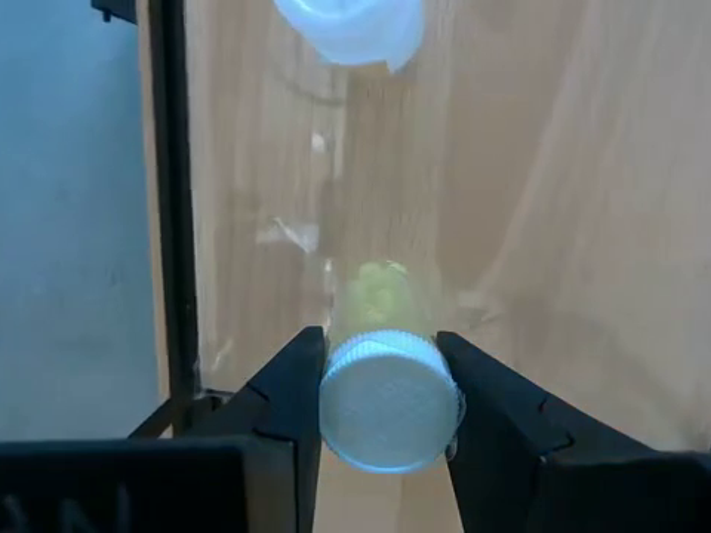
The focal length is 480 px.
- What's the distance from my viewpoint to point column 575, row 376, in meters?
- Maybe 0.175 m.
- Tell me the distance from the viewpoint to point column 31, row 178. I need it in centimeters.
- The camera is 102.9 cm from point column 31, row 178.
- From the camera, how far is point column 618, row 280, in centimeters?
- I'd estimate 16.4 cm.
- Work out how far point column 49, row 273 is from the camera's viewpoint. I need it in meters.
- Around 1.082 m.
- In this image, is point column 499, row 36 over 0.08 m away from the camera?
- yes
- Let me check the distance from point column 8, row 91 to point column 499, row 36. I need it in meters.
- They're about 1.189 m apart.
